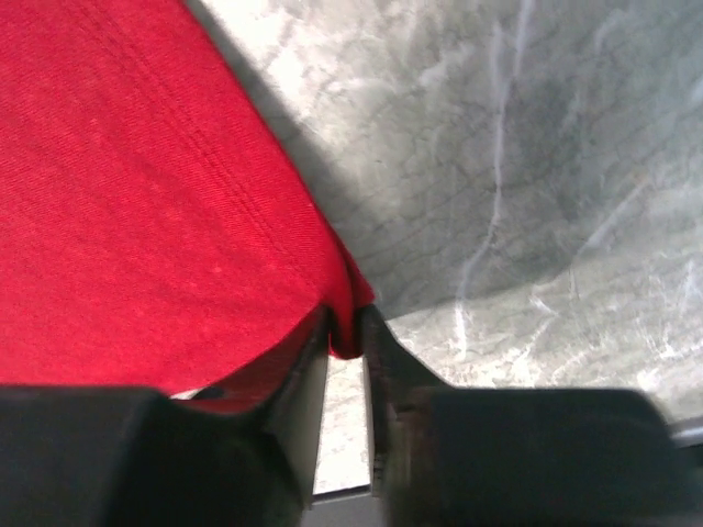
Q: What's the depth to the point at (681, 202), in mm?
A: It's about 115 millimeters away.
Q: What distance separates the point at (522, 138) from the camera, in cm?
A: About 10.8 centimeters from the camera.
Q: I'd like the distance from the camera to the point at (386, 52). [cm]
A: Estimated at 9.7 centimeters.
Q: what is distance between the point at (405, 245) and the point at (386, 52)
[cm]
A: Somewhere around 5.5 centimeters.
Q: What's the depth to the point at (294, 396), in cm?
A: I'd say 7.7 centimeters.
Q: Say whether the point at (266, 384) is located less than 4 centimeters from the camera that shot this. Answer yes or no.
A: no
